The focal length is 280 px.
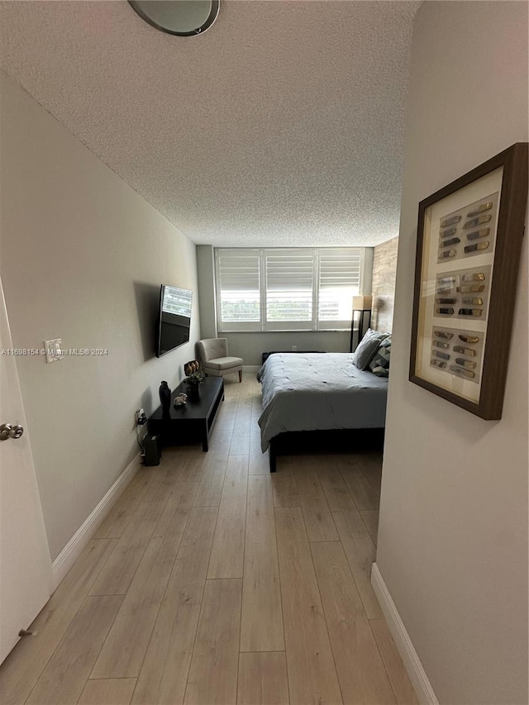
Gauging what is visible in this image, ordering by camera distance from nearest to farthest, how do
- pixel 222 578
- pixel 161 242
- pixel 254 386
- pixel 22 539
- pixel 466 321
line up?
pixel 466 321 < pixel 22 539 < pixel 222 578 < pixel 161 242 < pixel 254 386

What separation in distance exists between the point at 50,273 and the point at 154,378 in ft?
5.44

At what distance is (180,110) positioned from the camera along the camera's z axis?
1.47m

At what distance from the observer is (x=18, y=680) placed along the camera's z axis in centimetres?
112

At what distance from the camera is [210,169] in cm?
214

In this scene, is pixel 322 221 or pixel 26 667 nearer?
pixel 26 667

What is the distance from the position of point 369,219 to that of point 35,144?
3365 mm

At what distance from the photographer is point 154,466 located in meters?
2.56

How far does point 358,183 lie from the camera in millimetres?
2449

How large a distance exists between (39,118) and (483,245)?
204 cm

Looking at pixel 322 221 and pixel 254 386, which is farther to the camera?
pixel 254 386

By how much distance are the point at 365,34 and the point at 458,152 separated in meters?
0.68

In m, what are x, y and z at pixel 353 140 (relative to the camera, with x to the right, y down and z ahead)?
(0.56, -1.35, 1.78)

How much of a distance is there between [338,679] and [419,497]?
0.81m

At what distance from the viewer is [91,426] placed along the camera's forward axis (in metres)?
1.84

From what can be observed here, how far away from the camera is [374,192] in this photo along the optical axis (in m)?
2.68

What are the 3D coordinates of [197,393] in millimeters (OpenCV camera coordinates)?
(-785, 488, 3309)

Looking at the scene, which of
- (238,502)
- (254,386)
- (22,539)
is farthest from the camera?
(254,386)

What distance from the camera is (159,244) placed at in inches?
126

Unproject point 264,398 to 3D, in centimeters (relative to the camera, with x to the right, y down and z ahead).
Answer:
(0, 47, 285)

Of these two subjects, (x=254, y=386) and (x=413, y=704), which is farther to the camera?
(x=254, y=386)

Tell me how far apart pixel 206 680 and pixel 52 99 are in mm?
2692

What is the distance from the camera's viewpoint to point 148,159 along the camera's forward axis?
199 centimetres
